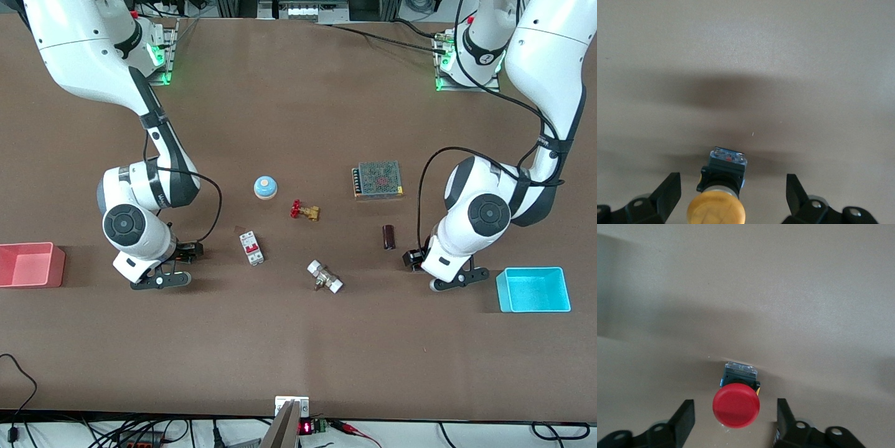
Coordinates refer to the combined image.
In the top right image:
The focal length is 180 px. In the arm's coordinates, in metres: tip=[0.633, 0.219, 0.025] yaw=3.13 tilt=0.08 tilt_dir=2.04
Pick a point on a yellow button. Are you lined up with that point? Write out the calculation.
Yellow button: at (716, 210)
Going straight down, the gripper lands at: (735, 178)
Gap right in the picture ~ -0.011 m
Gap up in the picture ~ 0.008 m (as if seen from straight overhead; perspective puts the point's pixel below the landing spot)
Picture right, in the arm's axes = (cos(yaw), sin(yaw)) = (cos(3.13), sin(3.13)) = (-1.000, 0.012)
Picture up, in the arm's axes = (-sin(yaw), cos(yaw)) = (-0.012, -1.000)
Move = gap right * picture right + gap up * picture up = -0.011 * (-1.000, 0.012) + 0.008 * (-0.012, -1.000) = (0.011, -0.008) m
Target = tip + move = (0.633, 0.219) + (0.011, -0.008) = (0.644, 0.211) m
Length of the move = sqrt(0.011**2 + (-0.008)**2) = 0.014 m
Lined up (within 0.02 m)? 0.014 < 0.02, so yes
